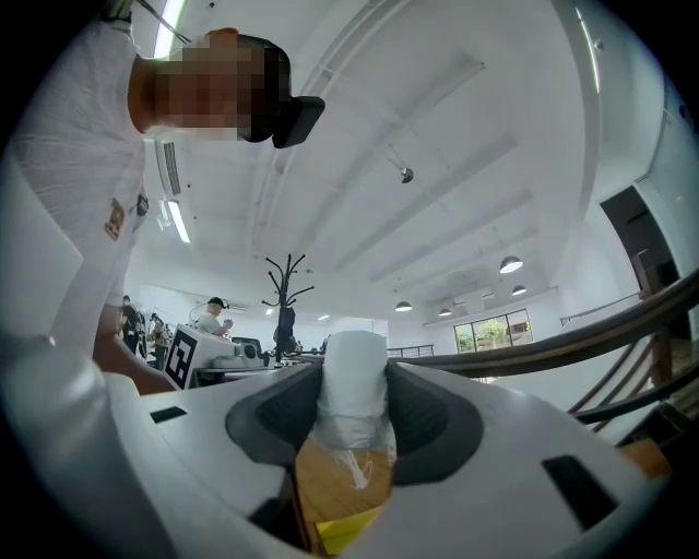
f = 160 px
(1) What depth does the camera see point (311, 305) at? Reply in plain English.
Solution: It's about 6.43 m away.
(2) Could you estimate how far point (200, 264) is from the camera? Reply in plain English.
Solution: Somewhere near 4.75 m.
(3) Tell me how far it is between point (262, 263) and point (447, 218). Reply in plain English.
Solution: About 6.26 m apart.
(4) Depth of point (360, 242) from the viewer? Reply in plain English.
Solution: That's 5.37 m.
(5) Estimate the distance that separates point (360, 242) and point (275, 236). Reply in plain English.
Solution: roughly 2.73 m
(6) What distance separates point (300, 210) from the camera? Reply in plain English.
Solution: Maybe 3.94 m.
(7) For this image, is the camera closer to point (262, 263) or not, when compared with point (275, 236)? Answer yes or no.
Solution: no
